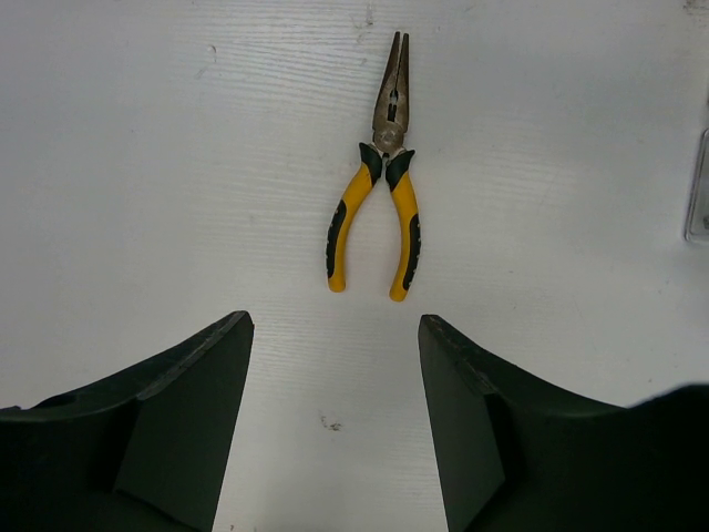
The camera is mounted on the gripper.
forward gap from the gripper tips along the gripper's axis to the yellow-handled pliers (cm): 15
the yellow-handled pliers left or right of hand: right
